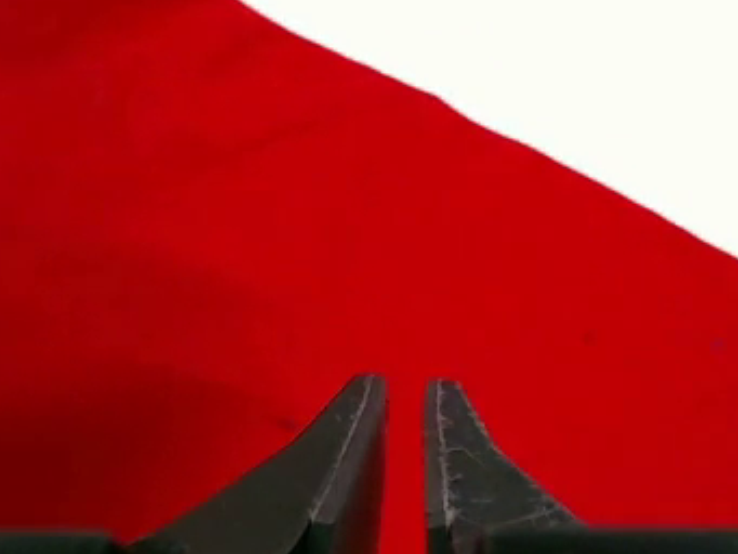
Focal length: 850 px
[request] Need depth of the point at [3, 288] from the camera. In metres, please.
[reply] Looks like 0.185 metres.
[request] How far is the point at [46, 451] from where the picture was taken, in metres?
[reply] The camera is 0.193 metres from the point at [46, 451].
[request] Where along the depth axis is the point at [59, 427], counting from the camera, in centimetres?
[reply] I'd estimate 19.4 centimetres.
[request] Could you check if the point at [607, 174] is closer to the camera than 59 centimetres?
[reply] yes
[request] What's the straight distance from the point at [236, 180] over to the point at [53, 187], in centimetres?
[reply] I get 4.2 centimetres.
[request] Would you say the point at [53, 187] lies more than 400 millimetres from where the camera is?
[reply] no
